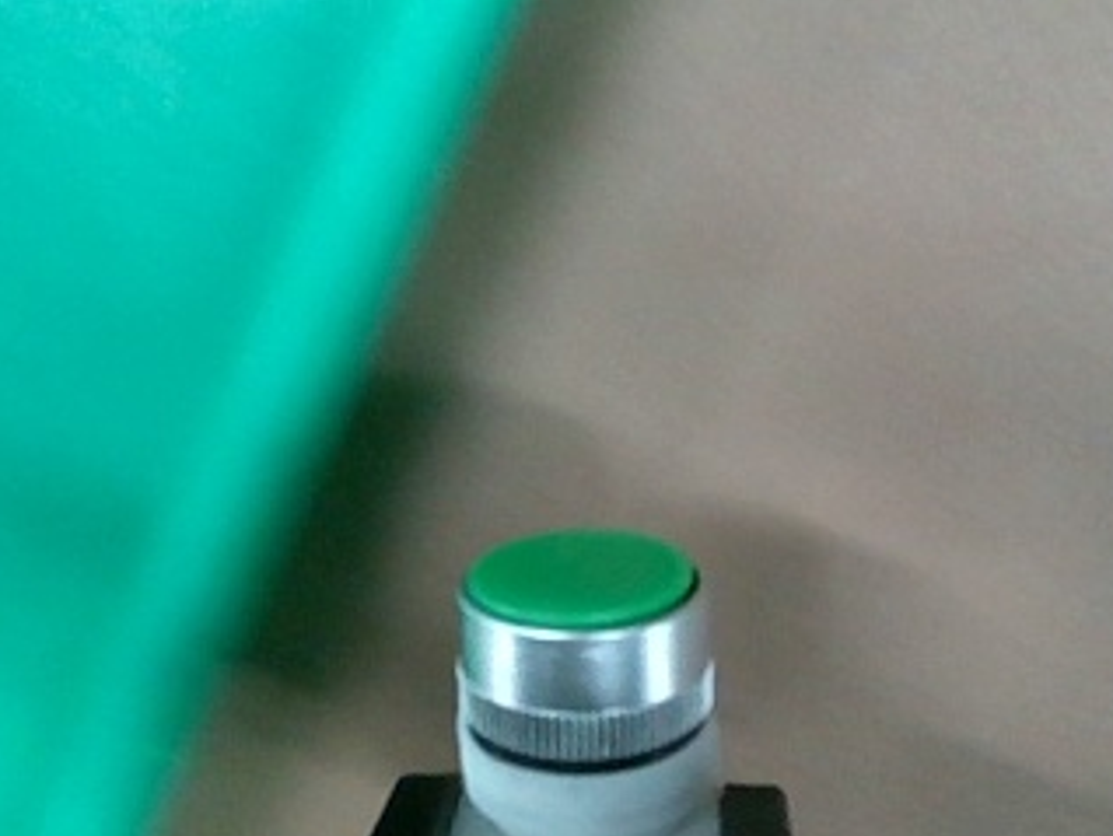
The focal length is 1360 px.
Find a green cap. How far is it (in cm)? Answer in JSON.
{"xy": [579, 578], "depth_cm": 14.1}
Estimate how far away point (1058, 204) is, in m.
0.171
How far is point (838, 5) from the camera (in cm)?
16.8
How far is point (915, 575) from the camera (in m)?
0.185
